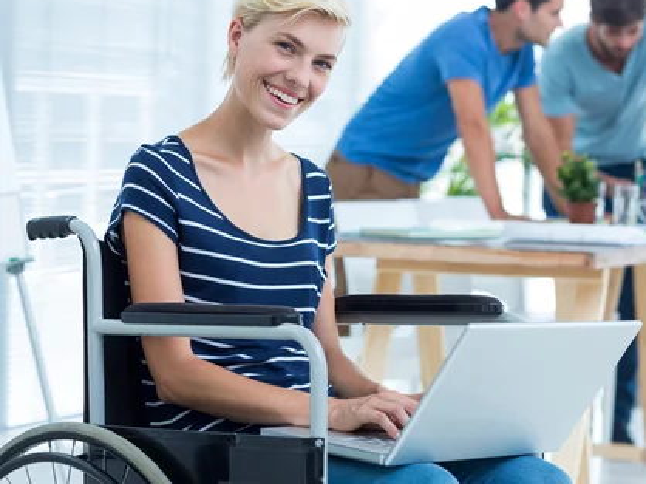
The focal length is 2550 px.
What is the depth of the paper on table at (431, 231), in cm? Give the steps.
Endpoints: (359, 230), (503, 229)
Real span ≈ 31.1 cm
Span in pixels = √((503 − 359)² + (230 − 229)²) = 144 px
Depth = focal length × real span ÷ span in pixels = 2550 × 31.1 ÷ 144 = 550.7 cm
